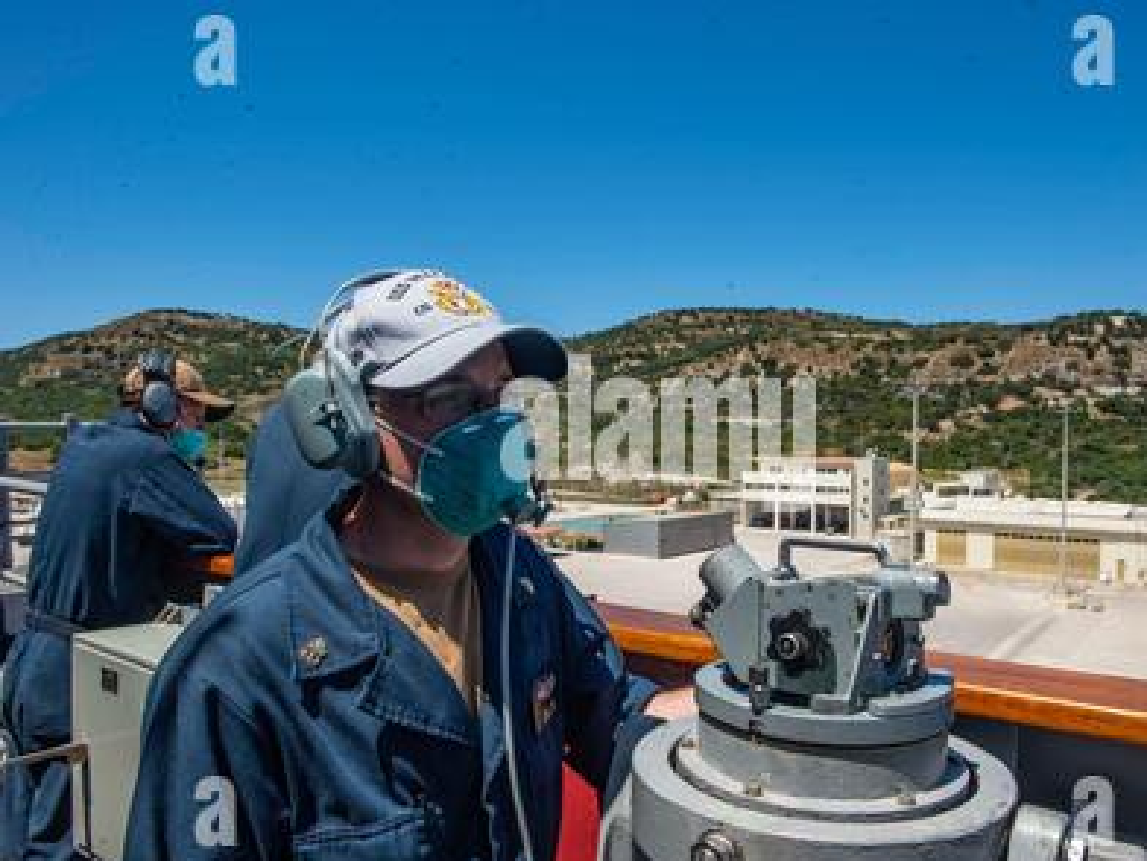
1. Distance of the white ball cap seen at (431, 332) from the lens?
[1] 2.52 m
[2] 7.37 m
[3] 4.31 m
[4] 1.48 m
4
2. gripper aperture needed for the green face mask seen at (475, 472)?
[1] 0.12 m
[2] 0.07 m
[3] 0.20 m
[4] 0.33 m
1
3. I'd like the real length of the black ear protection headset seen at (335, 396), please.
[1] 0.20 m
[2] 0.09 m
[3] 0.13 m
1
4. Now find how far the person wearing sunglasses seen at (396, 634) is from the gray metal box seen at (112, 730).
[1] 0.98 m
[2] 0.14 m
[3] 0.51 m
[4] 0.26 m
1
